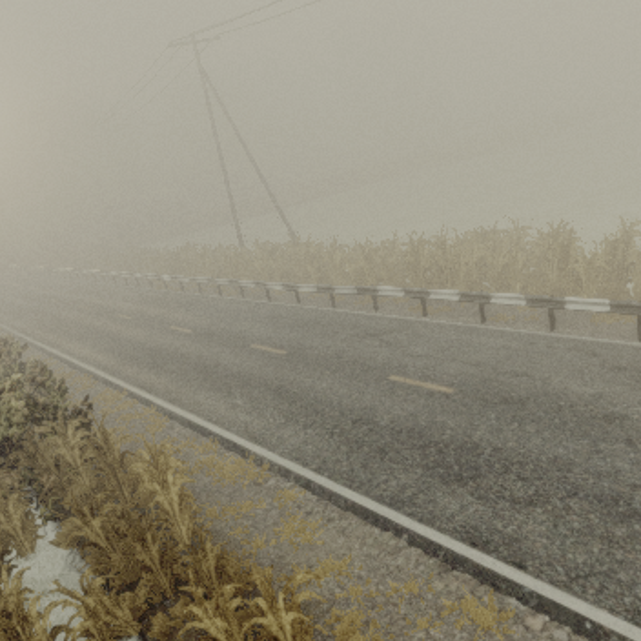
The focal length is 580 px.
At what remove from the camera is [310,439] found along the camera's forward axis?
37.9 ft

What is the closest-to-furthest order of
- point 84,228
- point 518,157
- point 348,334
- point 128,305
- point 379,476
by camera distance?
point 379,476, point 348,334, point 128,305, point 518,157, point 84,228

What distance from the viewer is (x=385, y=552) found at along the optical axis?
827 centimetres

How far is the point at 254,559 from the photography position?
25.9ft

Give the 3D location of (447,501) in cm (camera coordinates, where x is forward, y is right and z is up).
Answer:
(884, 190, -278)

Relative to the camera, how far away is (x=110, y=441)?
34.0 ft

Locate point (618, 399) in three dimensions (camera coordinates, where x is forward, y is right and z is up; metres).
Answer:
(10.60, 5.17, -1.43)

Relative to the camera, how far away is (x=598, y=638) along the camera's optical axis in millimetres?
6288

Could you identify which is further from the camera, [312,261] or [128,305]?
[128,305]

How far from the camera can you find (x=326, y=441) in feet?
37.2

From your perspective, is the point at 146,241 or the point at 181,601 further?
the point at 146,241

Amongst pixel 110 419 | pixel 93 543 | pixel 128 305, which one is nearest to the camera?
pixel 93 543

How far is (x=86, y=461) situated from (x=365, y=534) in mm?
6511

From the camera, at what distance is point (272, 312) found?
2151 cm

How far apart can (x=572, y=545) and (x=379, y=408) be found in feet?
16.9

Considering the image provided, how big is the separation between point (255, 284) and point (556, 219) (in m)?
15.7

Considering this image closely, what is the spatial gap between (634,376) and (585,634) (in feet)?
20.6

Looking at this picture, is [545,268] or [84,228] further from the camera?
[84,228]

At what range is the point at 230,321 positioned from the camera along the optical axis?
70.1 ft
